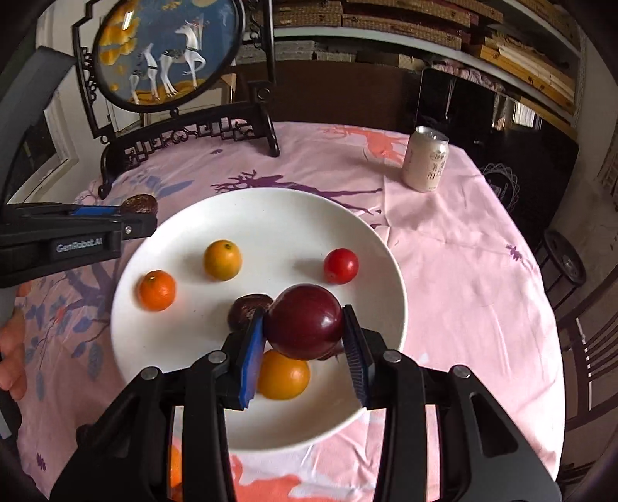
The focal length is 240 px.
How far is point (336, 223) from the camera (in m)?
0.241
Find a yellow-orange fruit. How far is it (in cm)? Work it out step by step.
Pixel: (223, 260)
Opposite edges: (222, 239), (222, 281)
Size in pixels = 281 - 239 = 42 px
Real size ≈ 3.7 cm
Distance = focal length × real size / size in pixels = 240 × 3.7 / 42 = 21.1 cm
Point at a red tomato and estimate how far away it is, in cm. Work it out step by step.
Pixel: (340, 266)
Opposite edges: (323, 266), (359, 266)
Size in pixels = 359 - 323 = 36 px
Real size ≈ 3.0 cm
Distance = focal length × real size / size in pixels = 240 × 3.0 / 36 = 20.0 cm
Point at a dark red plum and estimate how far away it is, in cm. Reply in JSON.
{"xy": [303, 320], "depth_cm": 10.4}
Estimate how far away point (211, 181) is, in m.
0.338
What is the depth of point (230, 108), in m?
0.376
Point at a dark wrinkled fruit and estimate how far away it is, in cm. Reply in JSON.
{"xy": [245, 309], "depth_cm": 17.2}
